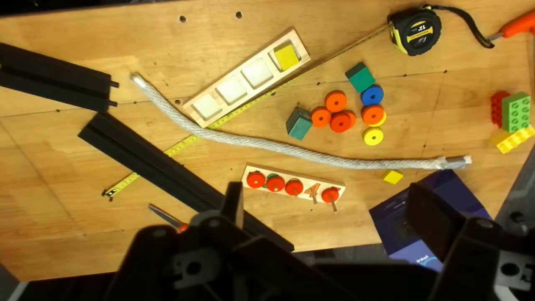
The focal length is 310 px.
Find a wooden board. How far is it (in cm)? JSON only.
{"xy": [244, 82], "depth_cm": 48.9}
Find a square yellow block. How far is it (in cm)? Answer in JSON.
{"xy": [286, 56], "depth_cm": 46.5}
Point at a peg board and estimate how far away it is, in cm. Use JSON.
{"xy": [308, 187], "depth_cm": 63.9}
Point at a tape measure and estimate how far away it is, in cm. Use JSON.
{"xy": [416, 31], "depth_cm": 43.2}
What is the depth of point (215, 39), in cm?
45.6
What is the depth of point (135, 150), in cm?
55.6
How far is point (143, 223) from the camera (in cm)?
69.0
